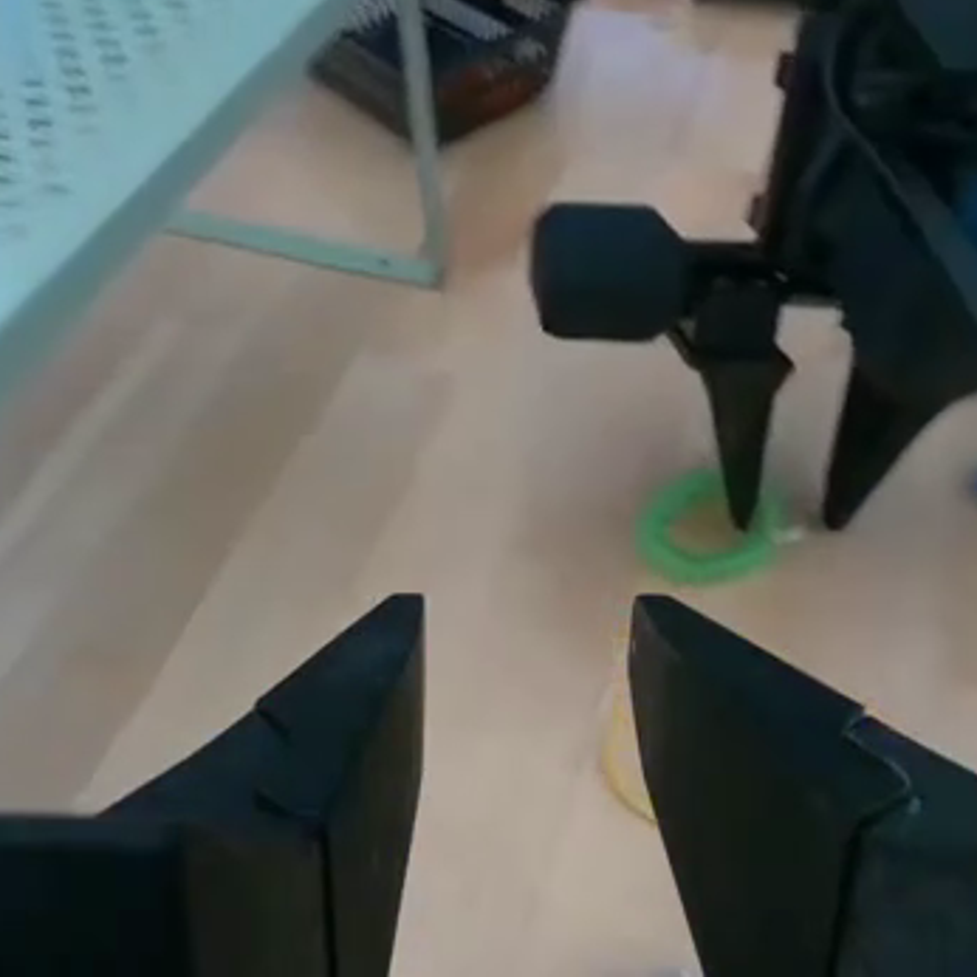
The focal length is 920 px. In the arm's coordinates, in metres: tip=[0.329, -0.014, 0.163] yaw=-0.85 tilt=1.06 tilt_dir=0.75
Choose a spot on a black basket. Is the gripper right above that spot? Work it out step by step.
Black basket: pixel (492, 46)
Where the gripper would land: (510, 976)
Offset right in the picture ≈ 0.010 m
Offset up in the picture ≈ 0.401 m
Picture right, in the arm's axes = (cos(yaw), sin(yaw)) = (cos(-0.85), sin(-0.85)) = (0.660, -0.751)
Picture up, in the arm's axes = (-sin(yaw), cos(yaw)) = (0.751, 0.660)
Move = offset right × picture right + offset up × picture up = 0.010 × (0.660, -0.751) + 0.401 × (0.751, 0.660) = (0.308, 0.257) m
New position = tip + move = (0.329, -0.014) + (0.308, 0.257) = (0.637, 0.243) m
Length of the move = √(0.308² + 0.257²) = 0.401 m
Lined up (within 0.02 m)? 0.401 ≥ 0.02, so no
